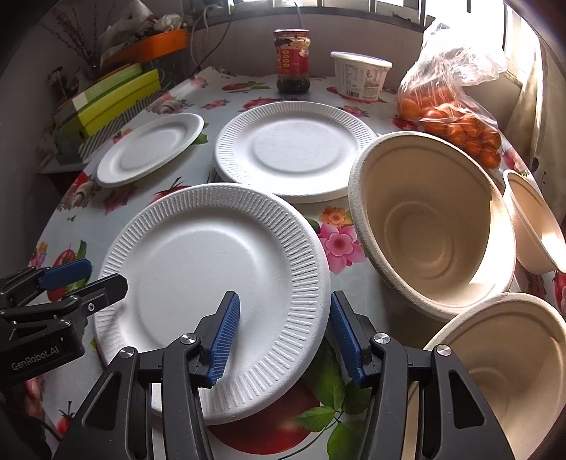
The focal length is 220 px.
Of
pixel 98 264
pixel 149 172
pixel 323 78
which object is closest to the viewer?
pixel 98 264

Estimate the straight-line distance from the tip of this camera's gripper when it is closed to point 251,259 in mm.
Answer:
36

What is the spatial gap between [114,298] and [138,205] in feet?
0.372

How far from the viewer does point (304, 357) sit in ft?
0.318

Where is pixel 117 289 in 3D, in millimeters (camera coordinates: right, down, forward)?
(-115, 34, 117)

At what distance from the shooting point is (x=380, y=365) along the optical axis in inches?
2.55

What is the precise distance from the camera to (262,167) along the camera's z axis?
0.654ft

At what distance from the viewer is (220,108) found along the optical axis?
32.1 centimetres

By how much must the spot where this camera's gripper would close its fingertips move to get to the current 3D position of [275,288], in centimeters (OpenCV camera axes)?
(-0.6, -0.7, 0.2)

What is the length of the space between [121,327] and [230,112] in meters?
0.330

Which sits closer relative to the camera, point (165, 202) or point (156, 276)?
point (156, 276)

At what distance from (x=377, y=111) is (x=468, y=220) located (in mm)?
266

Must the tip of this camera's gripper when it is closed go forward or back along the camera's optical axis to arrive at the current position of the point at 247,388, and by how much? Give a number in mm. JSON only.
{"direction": "back", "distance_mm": 38}

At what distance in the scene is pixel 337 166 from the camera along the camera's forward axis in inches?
7.79

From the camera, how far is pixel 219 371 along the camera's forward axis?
7.4 centimetres

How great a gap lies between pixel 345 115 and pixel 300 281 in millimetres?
219

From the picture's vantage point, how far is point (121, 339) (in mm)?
108

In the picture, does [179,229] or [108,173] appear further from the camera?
[108,173]

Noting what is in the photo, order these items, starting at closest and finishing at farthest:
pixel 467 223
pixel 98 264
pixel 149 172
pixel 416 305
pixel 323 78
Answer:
pixel 416 305
pixel 467 223
pixel 98 264
pixel 149 172
pixel 323 78

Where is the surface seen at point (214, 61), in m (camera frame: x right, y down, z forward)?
(-0.220, -0.573, 0.497)

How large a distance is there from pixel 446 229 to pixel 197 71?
608 millimetres

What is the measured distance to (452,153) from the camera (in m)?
0.124

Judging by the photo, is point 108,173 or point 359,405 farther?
point 108,173

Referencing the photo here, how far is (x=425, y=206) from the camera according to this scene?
15.1cm

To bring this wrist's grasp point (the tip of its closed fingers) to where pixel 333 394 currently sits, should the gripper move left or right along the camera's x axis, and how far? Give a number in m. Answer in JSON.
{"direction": "right", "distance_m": 0.026}

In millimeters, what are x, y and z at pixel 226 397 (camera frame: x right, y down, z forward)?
(-29, 81, 88)

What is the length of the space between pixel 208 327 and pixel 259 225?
3.30 inches
